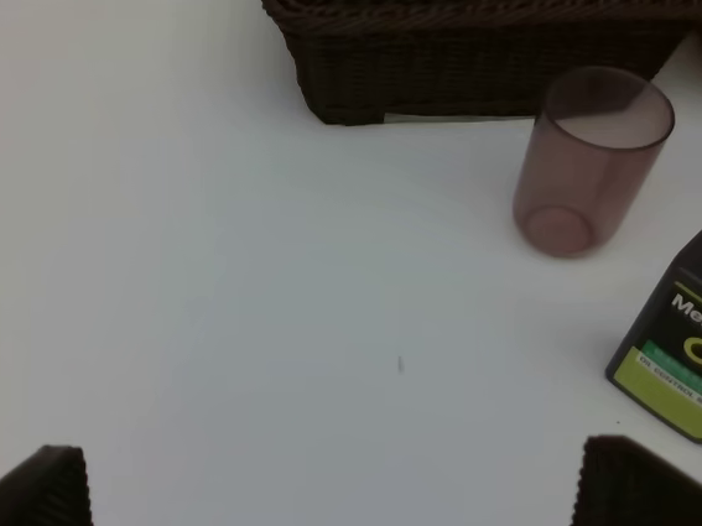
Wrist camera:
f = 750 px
To make the centring error on the bottle at pixel 656,363 worse, should the camera be rotated left or right? Answer: left
Pulling the mauve cup to centre it in the picture: is the leading edge its left or right side? Answer: left
Taking max over x of the image's centre point and the mauve cup, which would be picked, the centre or the object? Answer: the object
